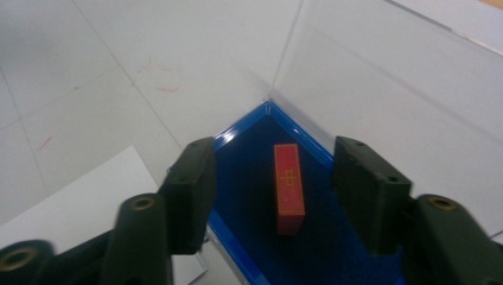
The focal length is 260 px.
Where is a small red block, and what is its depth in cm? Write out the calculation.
Location: (291, 210)
Edges: (276, 189), (301, 189)
Span in the image = 301 - 276 = 25 px
Physical span ≈ 1.0 cm
Depth = focal length * physical span / span in the image = 260 * 1.0 / 25 = 10.4 cm
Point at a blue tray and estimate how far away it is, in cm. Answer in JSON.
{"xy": [322, 257], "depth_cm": 13.0}
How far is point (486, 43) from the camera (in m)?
0.216
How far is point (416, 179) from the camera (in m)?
0.162
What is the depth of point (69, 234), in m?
0.162
